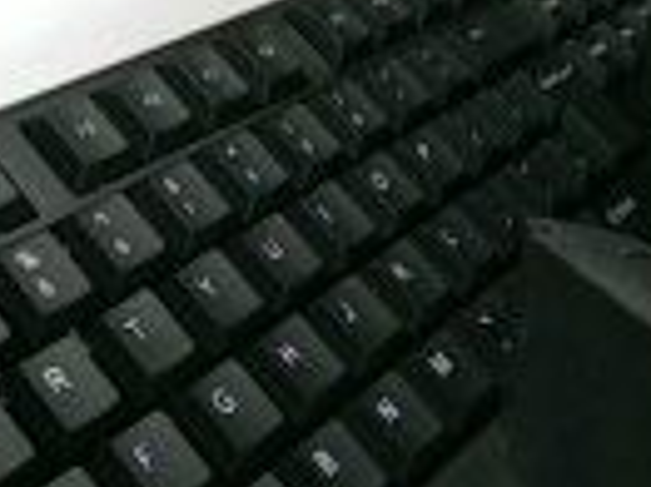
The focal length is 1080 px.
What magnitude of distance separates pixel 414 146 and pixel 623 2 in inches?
5.06

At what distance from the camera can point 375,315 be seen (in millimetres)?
216

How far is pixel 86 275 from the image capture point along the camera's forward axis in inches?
7.53

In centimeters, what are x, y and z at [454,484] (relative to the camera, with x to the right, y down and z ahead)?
(2.2, 4.3, 20.4)

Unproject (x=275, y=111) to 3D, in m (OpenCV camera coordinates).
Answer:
(-0.012, -0.029, 0.243)

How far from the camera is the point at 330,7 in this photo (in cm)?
27.0

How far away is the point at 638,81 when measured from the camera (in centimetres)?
32.4

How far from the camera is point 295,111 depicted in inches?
9.44

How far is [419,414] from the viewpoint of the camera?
20.8 cm

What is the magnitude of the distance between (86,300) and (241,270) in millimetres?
36

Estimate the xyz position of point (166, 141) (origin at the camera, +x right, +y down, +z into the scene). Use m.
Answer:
(-0.033, -0.021, 0.218)

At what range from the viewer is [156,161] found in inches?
8.51

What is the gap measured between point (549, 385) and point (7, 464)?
9.2cm

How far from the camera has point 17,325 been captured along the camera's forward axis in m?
0.178

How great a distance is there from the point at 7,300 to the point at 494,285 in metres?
0.110

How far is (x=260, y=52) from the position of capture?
0.806 feet

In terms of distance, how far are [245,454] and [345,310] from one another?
4.1 centimetres

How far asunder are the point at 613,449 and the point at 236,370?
0.106 metres
